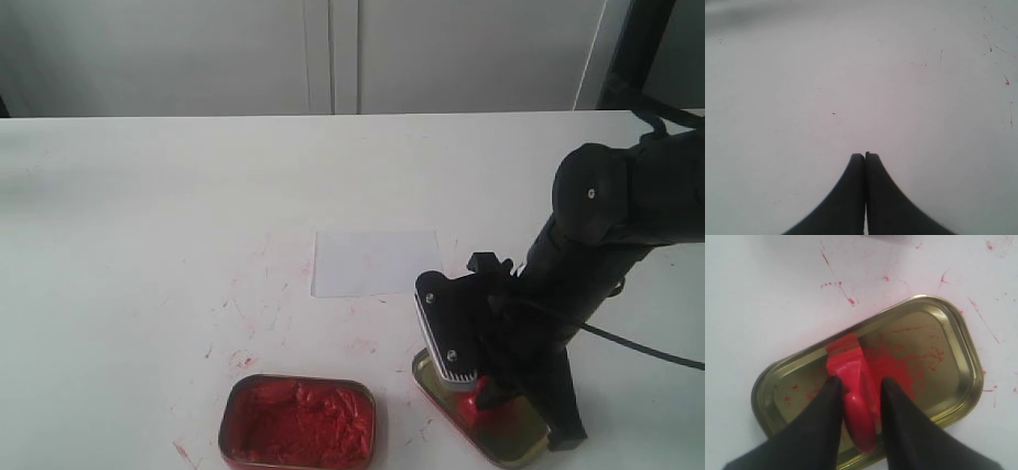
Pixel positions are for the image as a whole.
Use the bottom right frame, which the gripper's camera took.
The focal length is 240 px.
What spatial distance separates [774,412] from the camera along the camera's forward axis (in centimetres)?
15.2

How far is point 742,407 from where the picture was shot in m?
0.152

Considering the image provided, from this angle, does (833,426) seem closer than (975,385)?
Yes

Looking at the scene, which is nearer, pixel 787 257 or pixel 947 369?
pixel 787 257

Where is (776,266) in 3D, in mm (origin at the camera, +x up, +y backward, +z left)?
(44, -140, 49)

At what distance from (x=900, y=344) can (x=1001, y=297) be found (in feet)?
0.240

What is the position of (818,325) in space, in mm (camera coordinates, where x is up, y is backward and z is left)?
(10, -148, 26)

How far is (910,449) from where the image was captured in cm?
6.6

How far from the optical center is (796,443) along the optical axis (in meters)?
0.072

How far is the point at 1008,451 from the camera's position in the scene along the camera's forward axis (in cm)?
18.0

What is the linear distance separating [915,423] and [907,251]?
105 mm

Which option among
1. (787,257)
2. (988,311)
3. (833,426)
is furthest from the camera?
(988,311)

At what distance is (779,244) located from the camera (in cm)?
13.8

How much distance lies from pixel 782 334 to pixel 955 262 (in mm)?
116

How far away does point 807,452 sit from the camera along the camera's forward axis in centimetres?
6.7

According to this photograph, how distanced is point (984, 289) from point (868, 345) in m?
0.083

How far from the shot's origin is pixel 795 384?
15.1 centimetres
